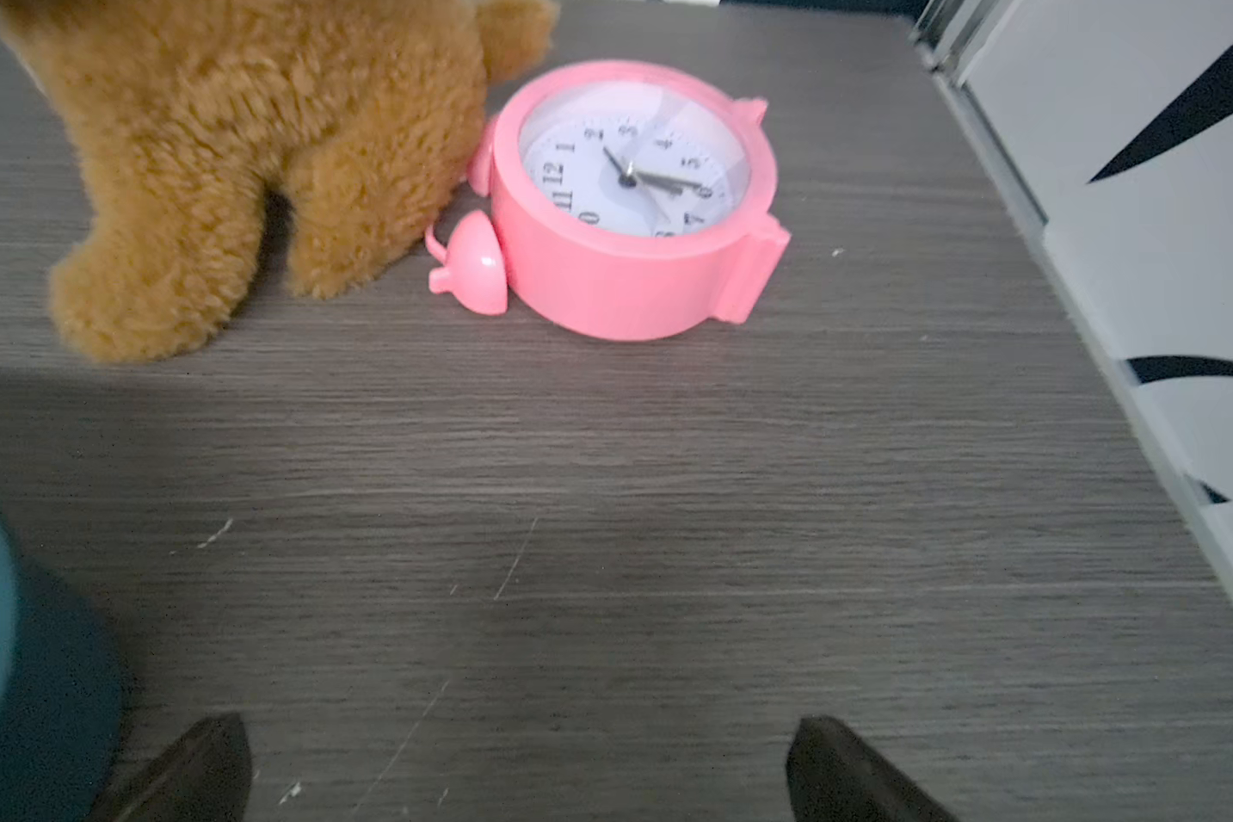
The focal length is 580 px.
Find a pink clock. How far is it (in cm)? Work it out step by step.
Pixel: (625, 168)
Edges: (587, 334), (644, 64)
Size in the image = √((644 - 587)² + (334 - 64)²) = 276 px
Actual size ≈ 11.2 cm
Depth = focal length · actual size / size in the image = 580 · 11.2 / 276 = 23.5 cm
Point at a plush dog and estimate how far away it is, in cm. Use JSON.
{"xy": [253, 42], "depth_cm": 15.9}
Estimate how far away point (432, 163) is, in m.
0.210
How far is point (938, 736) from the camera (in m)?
0.166
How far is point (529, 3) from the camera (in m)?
0.226
